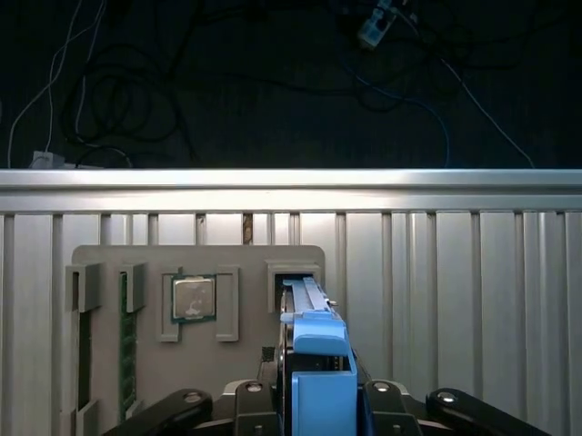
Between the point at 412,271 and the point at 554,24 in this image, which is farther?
the point at 554,24

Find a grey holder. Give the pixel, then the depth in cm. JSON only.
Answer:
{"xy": [195, 263], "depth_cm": 29.4}

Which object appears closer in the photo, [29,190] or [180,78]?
[29,190]

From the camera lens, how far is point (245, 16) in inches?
45.23

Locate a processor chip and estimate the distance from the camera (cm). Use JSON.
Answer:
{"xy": [193, 298], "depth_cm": 28.6}

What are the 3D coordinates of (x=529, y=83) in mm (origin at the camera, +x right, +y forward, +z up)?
(796, 1186, 466)

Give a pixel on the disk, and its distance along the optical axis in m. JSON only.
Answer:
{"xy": [316, 364], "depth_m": 0.120}

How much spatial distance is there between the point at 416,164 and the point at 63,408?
1111 millimetres

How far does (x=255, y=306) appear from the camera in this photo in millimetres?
296

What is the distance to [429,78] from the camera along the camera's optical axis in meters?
1.173

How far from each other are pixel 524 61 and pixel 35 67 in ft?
5.234

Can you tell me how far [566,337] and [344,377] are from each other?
0.311 meters

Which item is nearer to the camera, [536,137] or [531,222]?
[531,222]

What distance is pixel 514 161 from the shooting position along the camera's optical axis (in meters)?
1.179

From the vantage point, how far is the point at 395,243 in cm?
31.3

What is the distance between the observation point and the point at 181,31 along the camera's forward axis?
44.97 inches

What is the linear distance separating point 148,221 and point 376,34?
1117mm

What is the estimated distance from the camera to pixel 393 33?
3.831 feet

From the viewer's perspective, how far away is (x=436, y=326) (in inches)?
12.29

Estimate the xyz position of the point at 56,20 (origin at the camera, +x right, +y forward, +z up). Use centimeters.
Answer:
(-75.0, 113.8, 64.8)

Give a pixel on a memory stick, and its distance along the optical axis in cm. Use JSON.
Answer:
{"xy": [128, 337], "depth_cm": 27.9}
